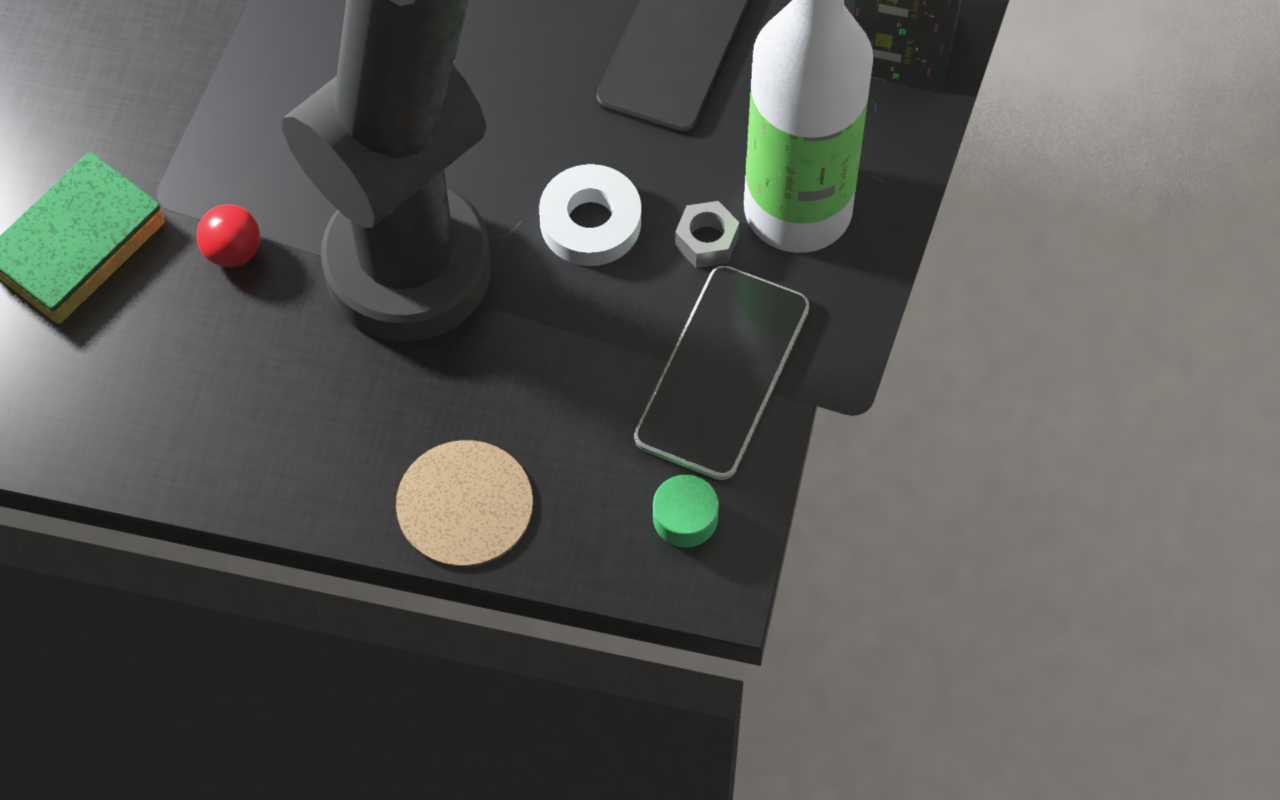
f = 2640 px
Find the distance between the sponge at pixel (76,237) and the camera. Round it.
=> I'd say 1.8m.
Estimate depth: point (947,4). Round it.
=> Depth: 1.8m.
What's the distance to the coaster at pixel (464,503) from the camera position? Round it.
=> 1.7m.
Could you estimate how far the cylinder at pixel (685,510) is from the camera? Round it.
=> The camera is 1.7m from the cylinder at pixel (685,510).
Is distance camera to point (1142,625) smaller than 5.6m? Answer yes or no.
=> yes
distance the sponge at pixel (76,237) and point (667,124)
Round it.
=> Around 0.4m, point to point.
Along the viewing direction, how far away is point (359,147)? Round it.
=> 1.6m.
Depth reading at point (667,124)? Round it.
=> Approximately 1.9m.
